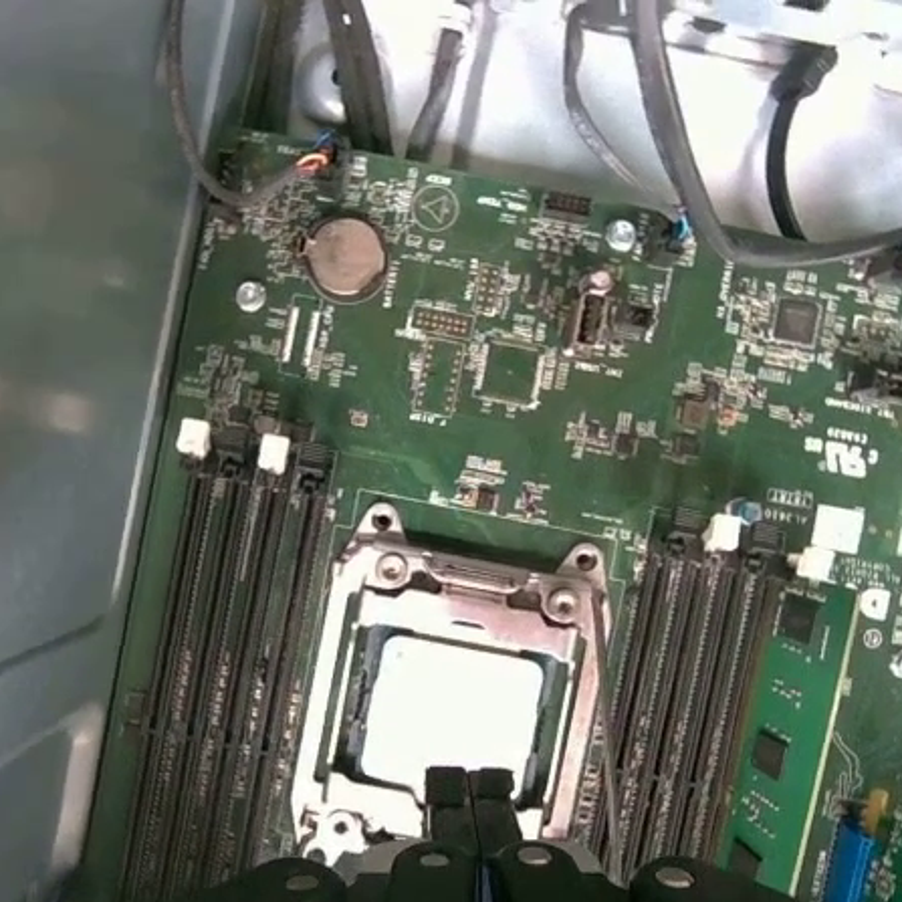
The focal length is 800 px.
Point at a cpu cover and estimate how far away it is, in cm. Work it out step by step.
Pixel: (461, 602)
Opposite edges: (314, 674), (604, 728)
Size in the image = √((604 − 314)² + (728 − 674)²) = 295 px
Physical size ≈ 8.0 cm
Distance from the camera = focal length × physical size / size in the image = 800 × 8.0 / 295 = 21.7 cm
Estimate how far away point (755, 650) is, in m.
0.212
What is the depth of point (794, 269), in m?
0.216
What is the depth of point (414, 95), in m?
0.230
